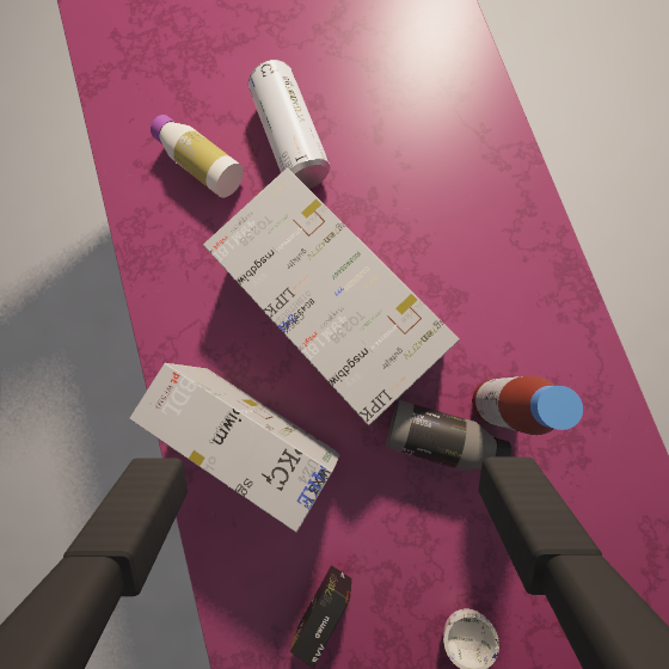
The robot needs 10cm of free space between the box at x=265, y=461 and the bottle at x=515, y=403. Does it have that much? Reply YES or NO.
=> YES
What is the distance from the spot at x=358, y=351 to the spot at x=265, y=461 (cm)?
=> approx. 12cm
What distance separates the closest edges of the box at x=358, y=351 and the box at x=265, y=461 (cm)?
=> approx. 5cm
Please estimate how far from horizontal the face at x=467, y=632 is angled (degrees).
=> approx. 0 degrees
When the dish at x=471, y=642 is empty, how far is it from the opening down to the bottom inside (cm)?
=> approx. 2cm
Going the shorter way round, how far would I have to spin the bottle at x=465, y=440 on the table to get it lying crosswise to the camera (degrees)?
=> approx. 16 degrees
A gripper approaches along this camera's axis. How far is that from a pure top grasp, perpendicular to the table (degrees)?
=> approx. 9 degrees
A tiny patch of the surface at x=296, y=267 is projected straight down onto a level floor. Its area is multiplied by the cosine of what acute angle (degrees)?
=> approx. 0 degrees
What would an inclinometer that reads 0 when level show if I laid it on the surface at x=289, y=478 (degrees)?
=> approx. 0 degrees
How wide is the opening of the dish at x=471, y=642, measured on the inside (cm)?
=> approx. 4cm
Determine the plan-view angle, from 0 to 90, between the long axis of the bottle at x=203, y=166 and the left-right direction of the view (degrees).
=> approx. 40 degrees
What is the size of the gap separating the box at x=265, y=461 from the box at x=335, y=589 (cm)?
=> approx. 6cm
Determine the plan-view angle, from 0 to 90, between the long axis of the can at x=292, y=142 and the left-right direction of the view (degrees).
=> approx. 69 degrees
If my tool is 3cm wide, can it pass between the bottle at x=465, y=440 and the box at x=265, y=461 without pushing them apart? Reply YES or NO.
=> YES
